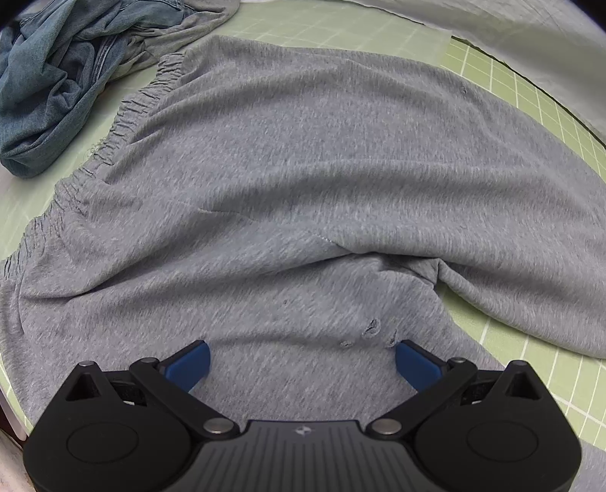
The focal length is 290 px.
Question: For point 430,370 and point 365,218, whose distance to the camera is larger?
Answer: Point 365,218

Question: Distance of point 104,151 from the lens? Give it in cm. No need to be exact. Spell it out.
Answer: Nineteen centimetres

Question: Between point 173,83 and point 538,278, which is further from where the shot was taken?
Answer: Point 173,83

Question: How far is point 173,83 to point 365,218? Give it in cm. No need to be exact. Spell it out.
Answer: Twenty-two centimetres

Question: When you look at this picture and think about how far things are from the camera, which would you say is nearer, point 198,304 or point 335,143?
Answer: Point 198,304

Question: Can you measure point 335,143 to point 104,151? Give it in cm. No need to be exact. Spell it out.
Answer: Nineteen centimetres

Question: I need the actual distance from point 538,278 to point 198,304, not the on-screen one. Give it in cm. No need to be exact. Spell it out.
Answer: Twenty-two centimetres

